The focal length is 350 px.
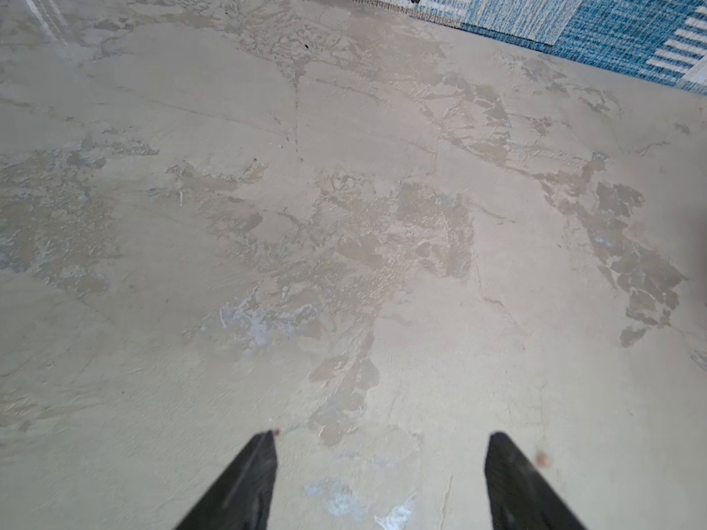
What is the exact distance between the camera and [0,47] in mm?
303

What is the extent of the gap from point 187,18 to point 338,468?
1.284 ft

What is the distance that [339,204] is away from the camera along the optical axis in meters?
0.30

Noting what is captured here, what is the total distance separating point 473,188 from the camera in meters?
0.33

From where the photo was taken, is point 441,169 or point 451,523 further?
point 441,169

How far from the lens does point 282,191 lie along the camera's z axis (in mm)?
294

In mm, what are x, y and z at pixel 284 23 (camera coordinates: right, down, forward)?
(-69, -234, 362)

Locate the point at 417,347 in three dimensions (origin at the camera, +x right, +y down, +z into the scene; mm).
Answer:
(49, 58, 266)

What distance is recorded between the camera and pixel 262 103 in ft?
1.06

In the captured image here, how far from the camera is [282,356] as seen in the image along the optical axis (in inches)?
9.86

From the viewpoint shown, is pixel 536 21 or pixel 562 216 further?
pixel 536 21

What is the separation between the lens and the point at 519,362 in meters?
0.27

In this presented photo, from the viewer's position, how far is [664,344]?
0.30 m

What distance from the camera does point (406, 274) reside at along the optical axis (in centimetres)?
28.5

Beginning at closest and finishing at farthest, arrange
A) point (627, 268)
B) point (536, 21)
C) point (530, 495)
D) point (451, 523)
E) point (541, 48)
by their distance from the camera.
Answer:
1. point (530, 495)
2. point (451, 523)
3. point (627, 268)
4. point (536, 21)
5. point (541, 48)

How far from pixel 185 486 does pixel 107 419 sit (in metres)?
0.06

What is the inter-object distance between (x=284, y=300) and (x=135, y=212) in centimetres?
12.4

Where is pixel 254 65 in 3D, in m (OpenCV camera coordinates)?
(-0.093, -0.177, 0.337)

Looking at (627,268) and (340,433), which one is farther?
(627,268)

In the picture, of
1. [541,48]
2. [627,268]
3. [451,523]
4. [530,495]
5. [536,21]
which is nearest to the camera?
[530,495]

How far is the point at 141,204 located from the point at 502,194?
0.31m

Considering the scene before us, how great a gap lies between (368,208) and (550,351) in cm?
18.8

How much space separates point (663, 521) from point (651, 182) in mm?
310
